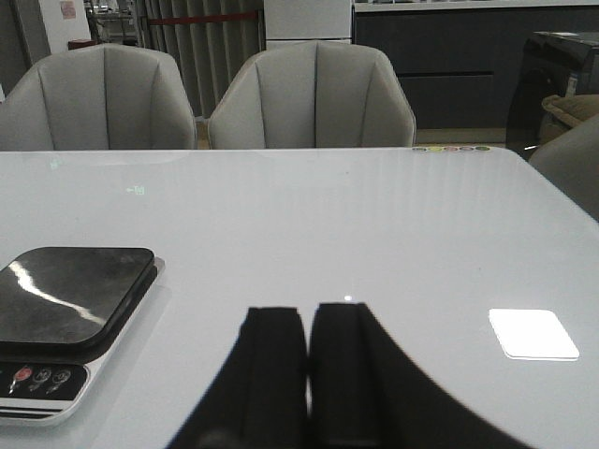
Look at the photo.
which nearer the scale at [65, 319] vs the surface at [473, 268] - the scale at [65, 319]
depth of the surface at [301, 110] - 116.2 centimeters
the surface at [559, 48] depth from viewpoint - 177.4 centimeters
the surface at [559, 48]–the scale at [65, 319] distance - 197.4 centimeters
estimated 3D distance, the surface at [381, 427] to the surface at [171, 202] - 62.8 centimeters
depth at the surface at [159, 358] - 37.3 centimeters
sensor-to-surface at [381, 427] distance - 7.3 centimeters
